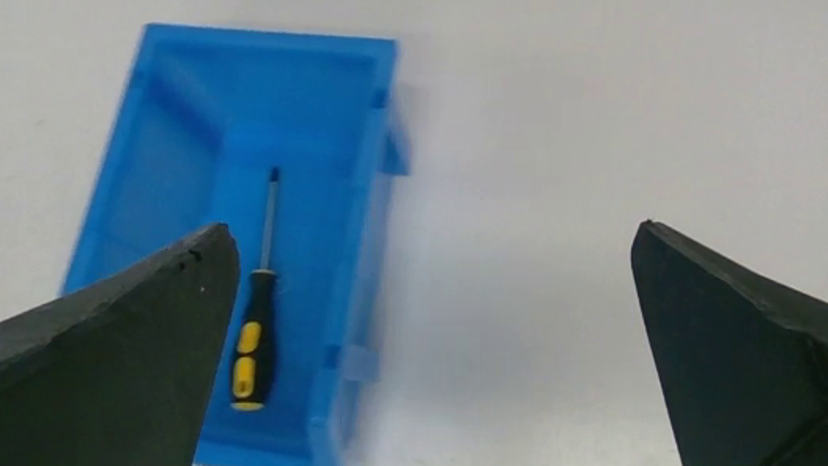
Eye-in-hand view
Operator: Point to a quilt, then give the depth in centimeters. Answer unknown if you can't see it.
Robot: unknown
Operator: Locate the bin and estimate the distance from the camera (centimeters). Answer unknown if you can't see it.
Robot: 361,229, 33.7 centimetres
